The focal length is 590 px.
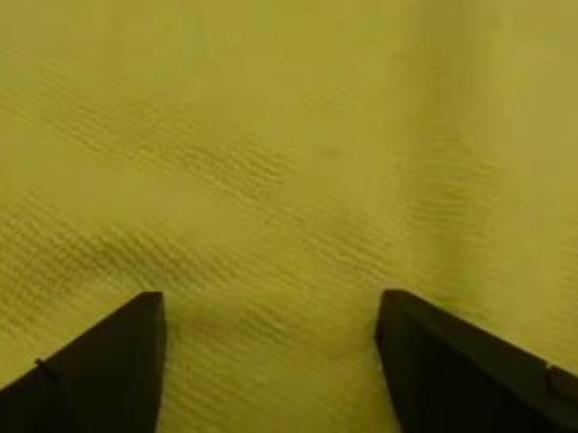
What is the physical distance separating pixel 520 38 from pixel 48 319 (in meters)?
0.126

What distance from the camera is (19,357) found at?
101 millimetres

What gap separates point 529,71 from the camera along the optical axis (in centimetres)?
14.5

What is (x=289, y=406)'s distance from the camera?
102mm

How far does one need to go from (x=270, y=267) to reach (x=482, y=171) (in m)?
0.050

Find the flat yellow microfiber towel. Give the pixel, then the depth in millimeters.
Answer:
(231, 122), 130 millimeters

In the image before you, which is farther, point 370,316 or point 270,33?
point 270,33

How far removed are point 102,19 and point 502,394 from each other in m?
0.124

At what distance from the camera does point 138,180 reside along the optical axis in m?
0.120

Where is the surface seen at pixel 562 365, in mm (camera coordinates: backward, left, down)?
(-113, -49, 27)

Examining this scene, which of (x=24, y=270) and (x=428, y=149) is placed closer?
(x=24, y=270)

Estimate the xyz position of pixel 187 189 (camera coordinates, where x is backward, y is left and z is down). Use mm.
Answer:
(-120, 21, -6)

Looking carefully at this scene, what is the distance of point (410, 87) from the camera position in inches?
5.55

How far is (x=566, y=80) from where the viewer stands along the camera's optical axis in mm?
145

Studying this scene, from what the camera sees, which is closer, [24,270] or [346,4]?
[24,270]

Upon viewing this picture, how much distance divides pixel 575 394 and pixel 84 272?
8.1 cm

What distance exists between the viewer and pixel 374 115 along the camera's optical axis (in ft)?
0.448

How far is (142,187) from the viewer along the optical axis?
0.119 meters
